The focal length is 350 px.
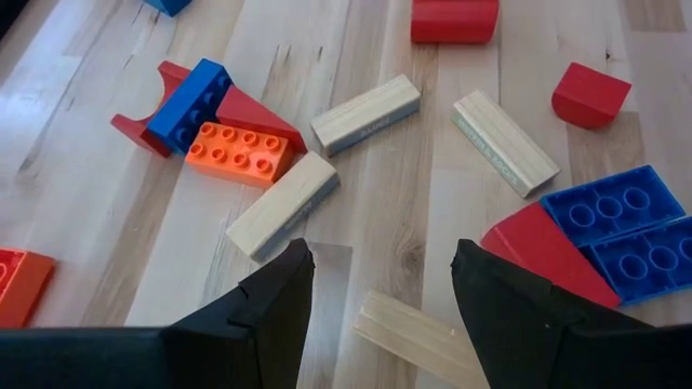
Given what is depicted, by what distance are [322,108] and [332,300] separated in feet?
0.456

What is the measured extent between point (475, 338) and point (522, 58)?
241mm

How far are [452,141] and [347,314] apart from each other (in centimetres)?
13.4

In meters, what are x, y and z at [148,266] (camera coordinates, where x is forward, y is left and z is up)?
(0.225, 0.130, -0.044)

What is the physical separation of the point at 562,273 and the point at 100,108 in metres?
0.347

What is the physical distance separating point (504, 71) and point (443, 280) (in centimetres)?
16.3

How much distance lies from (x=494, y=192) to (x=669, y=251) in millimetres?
89

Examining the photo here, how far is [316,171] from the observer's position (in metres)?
0.223

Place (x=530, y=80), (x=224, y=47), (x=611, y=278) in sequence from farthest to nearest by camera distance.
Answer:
(x=224, y=47), (x=530, y=80), (x=611, y=278)

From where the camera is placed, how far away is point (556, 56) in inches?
10.18

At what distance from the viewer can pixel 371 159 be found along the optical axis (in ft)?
0.787

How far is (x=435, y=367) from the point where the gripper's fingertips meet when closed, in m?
0.109

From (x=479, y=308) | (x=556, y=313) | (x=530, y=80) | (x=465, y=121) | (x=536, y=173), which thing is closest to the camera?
(x=556, y=313)

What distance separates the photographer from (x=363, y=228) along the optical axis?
221 mm

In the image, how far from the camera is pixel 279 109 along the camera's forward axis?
265 millimetres

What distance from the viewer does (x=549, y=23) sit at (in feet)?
0.892

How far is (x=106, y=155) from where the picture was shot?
0.264 meters

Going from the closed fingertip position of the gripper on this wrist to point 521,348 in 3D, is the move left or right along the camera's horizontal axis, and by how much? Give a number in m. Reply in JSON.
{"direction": "right", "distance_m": 0.025}

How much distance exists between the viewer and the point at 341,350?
0.194 metres

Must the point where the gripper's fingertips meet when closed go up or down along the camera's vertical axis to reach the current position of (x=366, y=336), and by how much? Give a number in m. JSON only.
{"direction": "down", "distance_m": 0.056}

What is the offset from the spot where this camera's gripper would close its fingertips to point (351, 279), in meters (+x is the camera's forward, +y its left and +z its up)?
(0.100, 0.009, -0.030)

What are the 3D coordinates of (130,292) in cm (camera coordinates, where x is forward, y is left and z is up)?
(21.9, 13.9, -6.0)

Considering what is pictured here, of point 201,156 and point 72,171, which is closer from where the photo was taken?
point 201,156

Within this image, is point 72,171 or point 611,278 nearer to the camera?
point 611,278

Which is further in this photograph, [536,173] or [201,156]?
[201,156]

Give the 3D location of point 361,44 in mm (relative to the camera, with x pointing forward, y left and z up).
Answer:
(283, -10, 124)

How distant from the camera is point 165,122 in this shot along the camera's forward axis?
0.230 m
